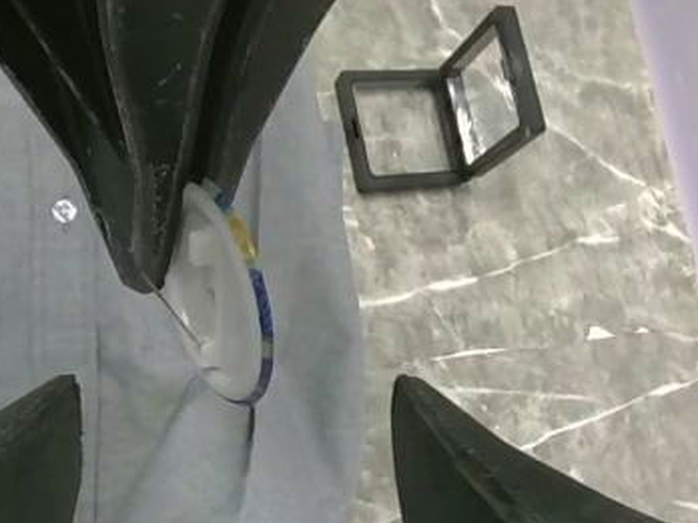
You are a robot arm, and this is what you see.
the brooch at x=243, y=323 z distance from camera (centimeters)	13.2
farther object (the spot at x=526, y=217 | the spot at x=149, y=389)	spot at x=526, y=217
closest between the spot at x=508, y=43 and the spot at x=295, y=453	spot at x=295, y=453
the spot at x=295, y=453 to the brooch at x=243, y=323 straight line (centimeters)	21.8
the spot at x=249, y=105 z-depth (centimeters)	12.9
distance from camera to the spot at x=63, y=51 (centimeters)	12.8
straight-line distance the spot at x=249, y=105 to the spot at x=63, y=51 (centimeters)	3.3
